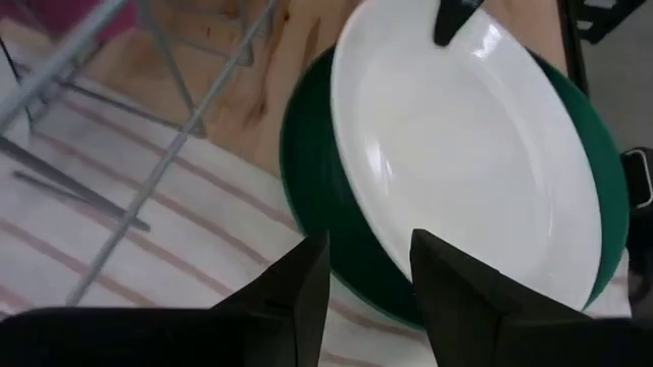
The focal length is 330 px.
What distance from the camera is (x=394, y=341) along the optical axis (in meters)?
0.215

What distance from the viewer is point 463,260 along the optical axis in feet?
0.262

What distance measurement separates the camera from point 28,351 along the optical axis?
0.123ft

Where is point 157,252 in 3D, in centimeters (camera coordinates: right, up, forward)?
(-11.6, -4.4, 22.2)

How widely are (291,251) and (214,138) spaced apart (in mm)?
201

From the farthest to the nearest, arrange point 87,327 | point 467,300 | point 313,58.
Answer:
1. point 313,58
2. point 467,300
3. point 87,327

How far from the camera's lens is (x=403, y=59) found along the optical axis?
0.764 ft

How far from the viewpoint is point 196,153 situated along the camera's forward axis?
0.255m

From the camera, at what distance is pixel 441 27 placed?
0.237 meters

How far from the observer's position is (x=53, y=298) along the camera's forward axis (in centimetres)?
20.4

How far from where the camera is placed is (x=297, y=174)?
23.2cm

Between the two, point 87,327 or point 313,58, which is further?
point 313,58

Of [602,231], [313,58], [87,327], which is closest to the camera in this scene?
[87,327]

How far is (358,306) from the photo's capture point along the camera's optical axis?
222 mm

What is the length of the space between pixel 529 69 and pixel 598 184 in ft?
0.330

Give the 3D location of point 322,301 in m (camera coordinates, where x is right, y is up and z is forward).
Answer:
(-0.002, -0.030, 0.088)

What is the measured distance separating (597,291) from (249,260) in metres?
0.225

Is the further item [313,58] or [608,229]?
[313,58]

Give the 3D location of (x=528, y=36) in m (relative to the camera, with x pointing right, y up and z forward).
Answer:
(0.207, 0.157, 0.340)

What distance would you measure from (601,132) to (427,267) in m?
0.257

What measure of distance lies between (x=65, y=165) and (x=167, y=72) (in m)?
0.107

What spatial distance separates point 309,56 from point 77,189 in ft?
0.704
